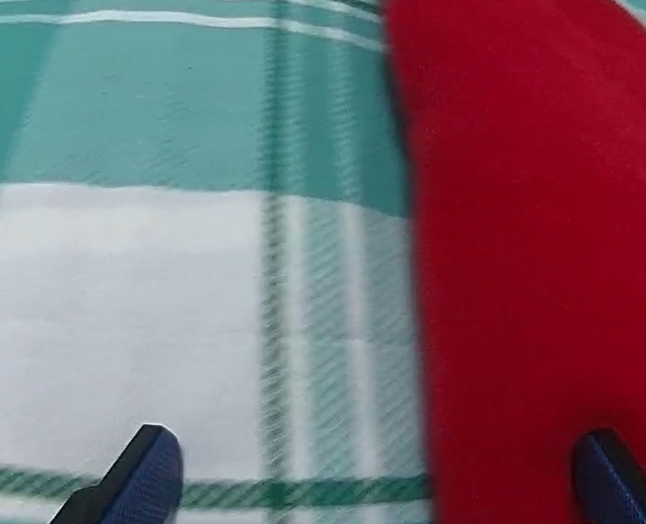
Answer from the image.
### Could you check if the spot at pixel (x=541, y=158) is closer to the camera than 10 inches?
yes

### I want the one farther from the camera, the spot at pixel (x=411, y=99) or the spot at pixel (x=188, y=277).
spot at pixel (x=411, y=99)

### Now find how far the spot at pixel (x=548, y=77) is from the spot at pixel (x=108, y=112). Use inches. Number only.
5.1

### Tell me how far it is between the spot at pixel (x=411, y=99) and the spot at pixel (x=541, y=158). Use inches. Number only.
1.7

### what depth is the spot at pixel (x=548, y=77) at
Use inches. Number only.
5.7

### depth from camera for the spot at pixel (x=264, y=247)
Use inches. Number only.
5.3

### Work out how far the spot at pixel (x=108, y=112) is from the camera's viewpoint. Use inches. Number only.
5.8

